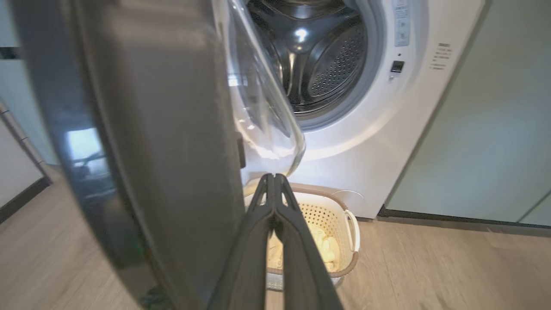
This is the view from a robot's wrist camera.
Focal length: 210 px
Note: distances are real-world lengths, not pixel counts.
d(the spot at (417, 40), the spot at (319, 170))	358mm
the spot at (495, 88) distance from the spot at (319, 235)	498mm
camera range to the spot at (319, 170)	581mm
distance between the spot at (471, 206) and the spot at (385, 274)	320mm
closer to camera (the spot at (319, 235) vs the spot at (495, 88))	The spot at (495, 88)
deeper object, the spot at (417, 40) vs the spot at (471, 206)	The spot at (471, 206)
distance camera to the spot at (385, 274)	555mm
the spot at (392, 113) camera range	453mm
